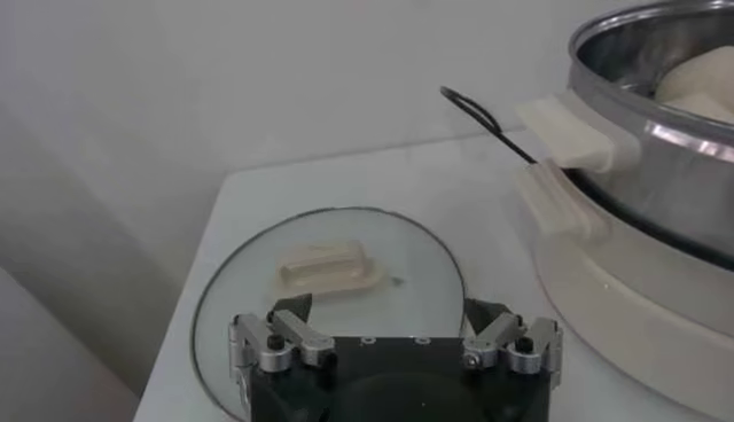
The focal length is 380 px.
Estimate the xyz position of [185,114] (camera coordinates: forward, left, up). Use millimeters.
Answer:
(547, 268, 144)

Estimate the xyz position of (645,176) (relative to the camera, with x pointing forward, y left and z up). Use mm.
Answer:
(224, -165, 22)

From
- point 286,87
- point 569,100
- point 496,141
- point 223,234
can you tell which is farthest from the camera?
point 496,141

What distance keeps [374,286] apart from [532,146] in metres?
0.36

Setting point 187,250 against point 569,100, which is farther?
point 187,250

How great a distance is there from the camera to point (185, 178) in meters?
0.60

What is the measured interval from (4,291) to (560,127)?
71.5 centimetres

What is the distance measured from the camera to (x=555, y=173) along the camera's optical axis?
0.30m

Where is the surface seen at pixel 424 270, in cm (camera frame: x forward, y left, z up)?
(41.3, -6.1, -6.2)

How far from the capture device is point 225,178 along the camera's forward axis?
0.61 metres

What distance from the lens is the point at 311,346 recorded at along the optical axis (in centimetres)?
15.2

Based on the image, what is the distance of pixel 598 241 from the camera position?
272mm

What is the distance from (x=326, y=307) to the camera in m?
0.39

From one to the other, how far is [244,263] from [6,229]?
48.5cm

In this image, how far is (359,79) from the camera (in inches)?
21.48

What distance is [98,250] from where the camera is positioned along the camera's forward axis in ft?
2.18

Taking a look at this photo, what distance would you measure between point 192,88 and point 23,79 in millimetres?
209

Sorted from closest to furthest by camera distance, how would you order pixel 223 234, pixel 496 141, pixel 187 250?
pixel 223 234
pixel 496 141
pixel 187 250

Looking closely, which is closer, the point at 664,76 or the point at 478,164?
the point at 664,76

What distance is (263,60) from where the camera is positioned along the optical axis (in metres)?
0.52

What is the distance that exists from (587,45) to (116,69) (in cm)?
55.5

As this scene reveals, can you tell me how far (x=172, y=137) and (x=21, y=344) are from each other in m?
0.36

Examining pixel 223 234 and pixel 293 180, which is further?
pixel 293 180
